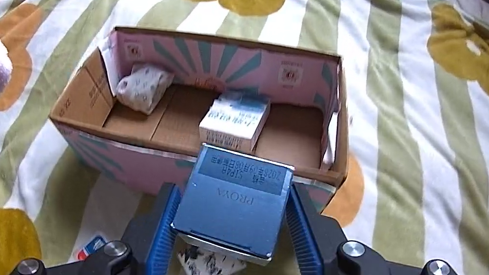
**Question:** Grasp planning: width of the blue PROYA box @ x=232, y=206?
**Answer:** approx. 1.4 inches

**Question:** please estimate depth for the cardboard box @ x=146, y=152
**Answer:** approx. 10.5 inches

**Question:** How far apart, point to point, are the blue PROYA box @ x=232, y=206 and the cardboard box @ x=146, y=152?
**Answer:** approx. 7.2 inches

